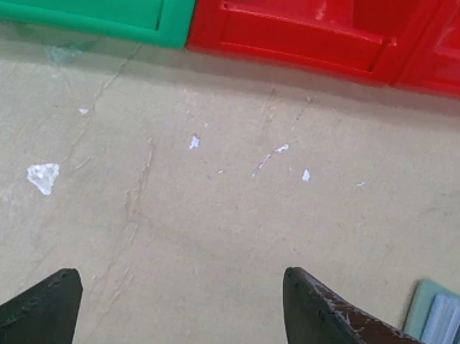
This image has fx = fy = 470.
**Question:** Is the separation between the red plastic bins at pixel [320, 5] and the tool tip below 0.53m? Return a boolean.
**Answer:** True

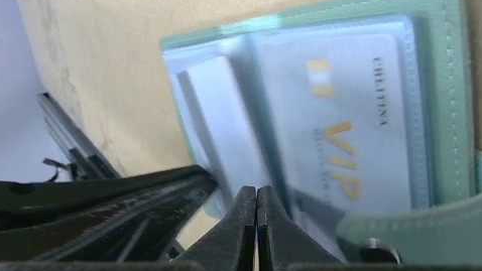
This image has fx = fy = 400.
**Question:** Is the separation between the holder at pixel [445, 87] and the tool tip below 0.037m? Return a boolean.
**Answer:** False

